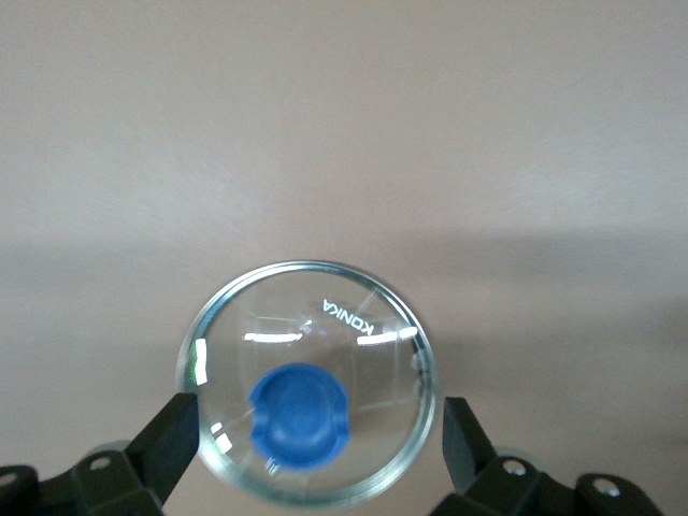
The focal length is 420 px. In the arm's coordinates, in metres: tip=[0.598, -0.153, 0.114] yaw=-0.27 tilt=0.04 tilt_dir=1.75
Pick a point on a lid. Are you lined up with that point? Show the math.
Lid: at (302, 407)
Spot straight below the gripper: (335, 346)
Offset right in the image: about -0.017 m
Offset up in the image: about -0.023 m
Image right, in the arm's axes = (cos(yaw), sin(yaw)) = (cos(-0.27), sin(-0.27)) = (0.964, -0.267)
Image up, in the arm's axes = (-sin(yaw), cos(yaw)) = (0.267, 0.964)
Move = offset right * image right + offset up * image up = -0.017 * (0.964, -0.267) + (-0.023) * (0.267, 0.964) = (-0.023, -0.018) m
Goal = tip + move = (0.598, -0.153) + (-0.023, -0.018) = (0.575, -0.171) m
Distance to move = sqrt((-0.023)^2 + (-0.018)^2) = 0.029 m
Lined up (within 0.02 m)? 0.029 >= 0.02, so no
